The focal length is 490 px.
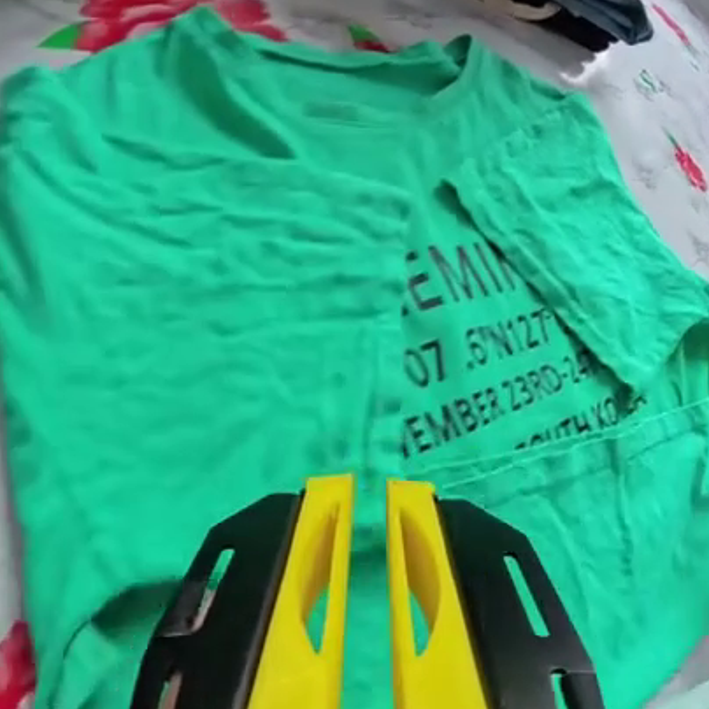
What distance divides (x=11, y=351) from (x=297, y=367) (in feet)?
0.442

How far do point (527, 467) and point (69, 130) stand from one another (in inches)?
12.37

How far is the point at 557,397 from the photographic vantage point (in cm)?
31.5

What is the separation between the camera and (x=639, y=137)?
0.553 meters

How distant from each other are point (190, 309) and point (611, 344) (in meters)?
0.296

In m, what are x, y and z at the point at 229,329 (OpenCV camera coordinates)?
(-0.060, -0.014, 0.239)

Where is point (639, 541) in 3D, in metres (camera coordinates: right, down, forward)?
(0.209, 0.126, 0.305)

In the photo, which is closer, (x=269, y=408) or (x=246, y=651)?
(x=246, y=651)

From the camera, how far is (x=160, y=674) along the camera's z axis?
0.064 meters

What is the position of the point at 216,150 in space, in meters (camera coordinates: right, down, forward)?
(-0.079, -0.121, 0.278)

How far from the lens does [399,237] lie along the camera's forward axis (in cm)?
29.8

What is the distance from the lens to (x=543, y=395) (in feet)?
1.020

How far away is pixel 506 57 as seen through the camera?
0.472m

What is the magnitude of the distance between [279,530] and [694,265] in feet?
1.942

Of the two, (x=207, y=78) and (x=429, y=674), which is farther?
(x=207, y=78)

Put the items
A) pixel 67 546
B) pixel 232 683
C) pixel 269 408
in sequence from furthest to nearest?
pixel 269 408 > pixel 67 546 > pixel 232 683

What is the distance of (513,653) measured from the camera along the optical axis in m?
0.068

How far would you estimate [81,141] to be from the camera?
229mm

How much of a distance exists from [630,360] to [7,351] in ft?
1.324

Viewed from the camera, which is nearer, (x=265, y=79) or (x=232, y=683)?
(x=232, y=683)

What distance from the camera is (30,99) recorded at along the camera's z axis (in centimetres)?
20.5

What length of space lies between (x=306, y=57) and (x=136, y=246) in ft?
0.668

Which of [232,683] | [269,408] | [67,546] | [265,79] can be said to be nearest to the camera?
[232,683]
